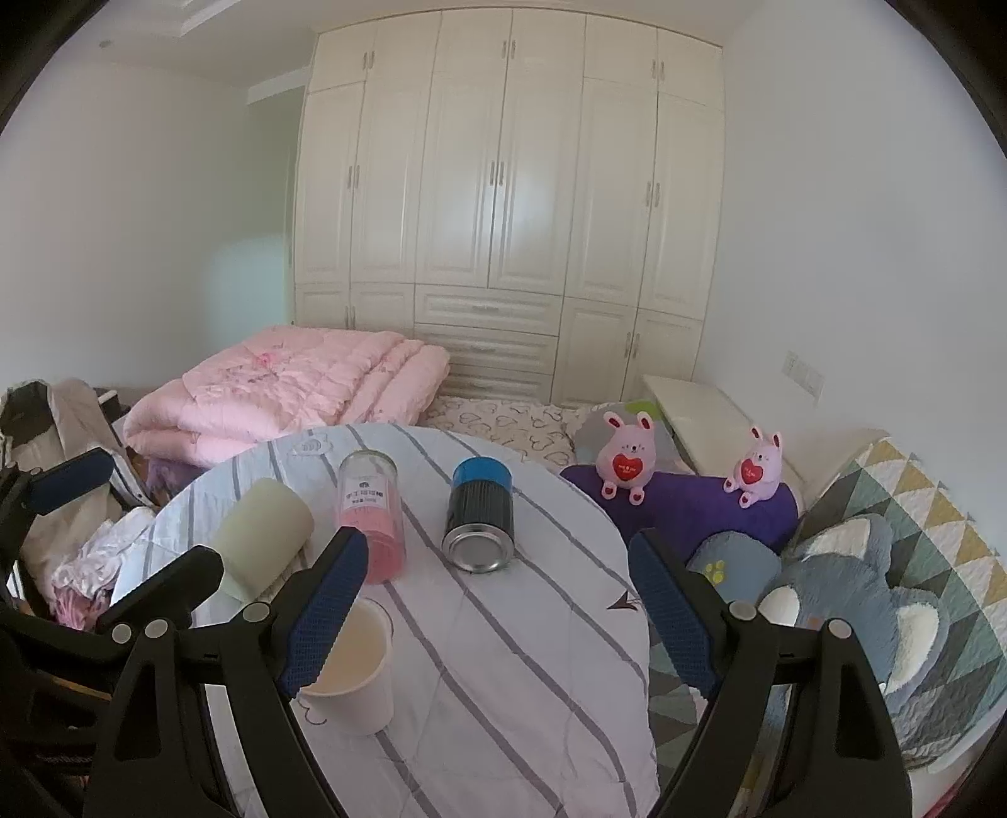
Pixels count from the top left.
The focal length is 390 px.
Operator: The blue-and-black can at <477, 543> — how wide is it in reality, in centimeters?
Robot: 5.9cm.
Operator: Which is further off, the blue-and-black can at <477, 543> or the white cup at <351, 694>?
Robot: The blue-and-black can.
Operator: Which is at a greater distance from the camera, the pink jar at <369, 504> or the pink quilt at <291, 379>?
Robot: The pink quilt.
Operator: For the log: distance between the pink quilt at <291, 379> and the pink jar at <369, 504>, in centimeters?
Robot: 99.0cm.
